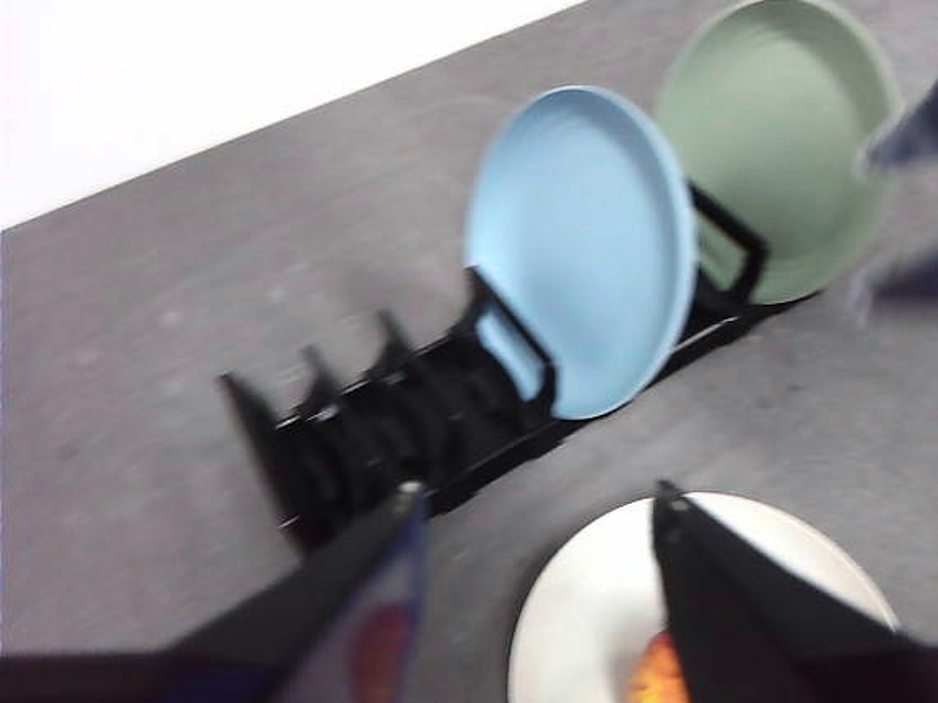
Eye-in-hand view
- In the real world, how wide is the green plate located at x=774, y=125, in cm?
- around 15.4 cm
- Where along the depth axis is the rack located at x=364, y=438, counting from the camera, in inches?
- around 19.2 in
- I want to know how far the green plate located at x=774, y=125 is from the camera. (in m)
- around 0.521 m
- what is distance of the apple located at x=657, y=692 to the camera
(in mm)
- around 341 mm
